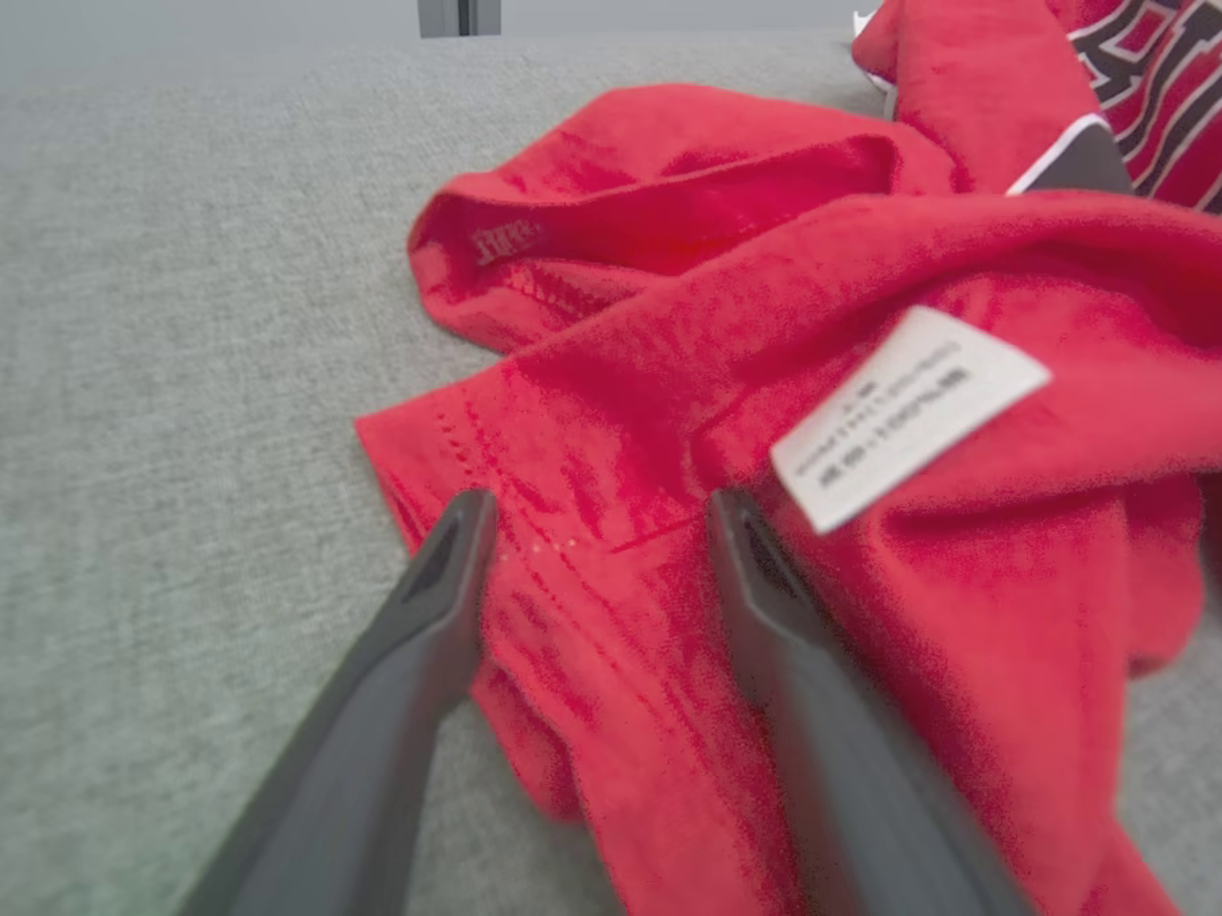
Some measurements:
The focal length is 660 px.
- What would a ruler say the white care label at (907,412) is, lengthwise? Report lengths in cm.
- Around 3.0 cm long.
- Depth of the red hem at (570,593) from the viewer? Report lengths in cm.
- Around 9.5 cm.
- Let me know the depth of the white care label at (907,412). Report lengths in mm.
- 79 mm, roughly.
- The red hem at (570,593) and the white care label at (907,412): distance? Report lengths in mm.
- Around 51 mm, point to point.
